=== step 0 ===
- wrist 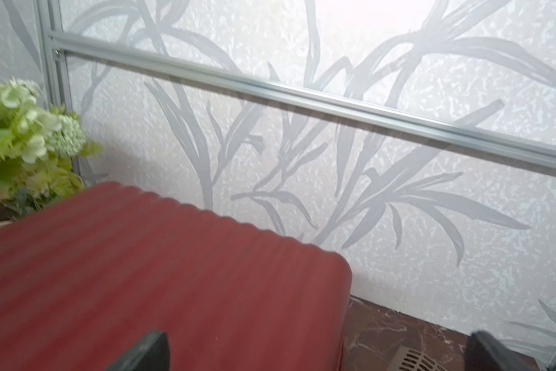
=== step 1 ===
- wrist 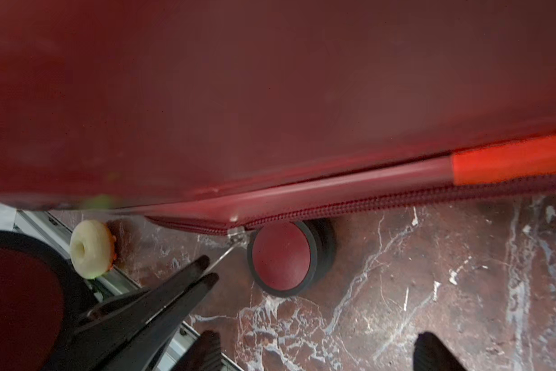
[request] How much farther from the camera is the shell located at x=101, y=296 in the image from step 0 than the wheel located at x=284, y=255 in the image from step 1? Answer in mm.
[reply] 53
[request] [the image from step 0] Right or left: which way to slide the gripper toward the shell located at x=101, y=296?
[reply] left
